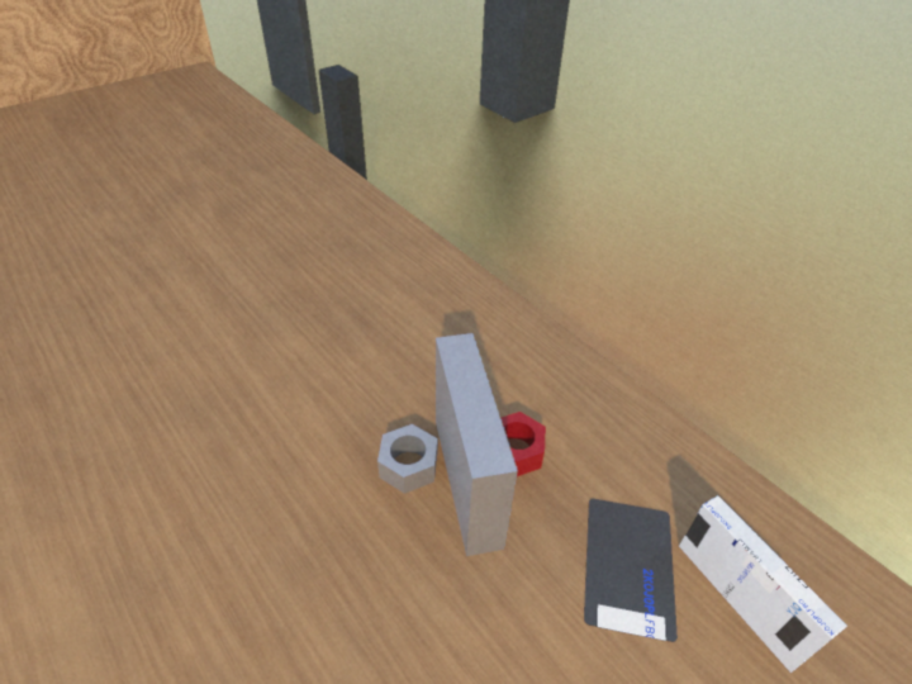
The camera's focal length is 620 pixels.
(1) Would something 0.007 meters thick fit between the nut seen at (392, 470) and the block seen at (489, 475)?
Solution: no
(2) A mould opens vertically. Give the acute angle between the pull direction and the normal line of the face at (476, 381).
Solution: 0°
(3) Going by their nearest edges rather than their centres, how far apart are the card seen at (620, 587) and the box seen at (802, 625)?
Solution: 0.005 meters
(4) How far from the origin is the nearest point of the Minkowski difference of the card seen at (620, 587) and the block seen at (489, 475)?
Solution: 0.052 meters
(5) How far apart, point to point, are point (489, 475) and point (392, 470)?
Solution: 0.103 meters
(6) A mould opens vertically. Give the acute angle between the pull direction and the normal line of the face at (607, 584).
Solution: 0°
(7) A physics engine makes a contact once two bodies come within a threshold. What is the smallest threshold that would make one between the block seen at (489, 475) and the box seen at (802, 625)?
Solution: 0.113 meters
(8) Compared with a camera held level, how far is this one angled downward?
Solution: 44°
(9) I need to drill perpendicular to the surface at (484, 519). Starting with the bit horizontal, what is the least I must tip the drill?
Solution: 0°
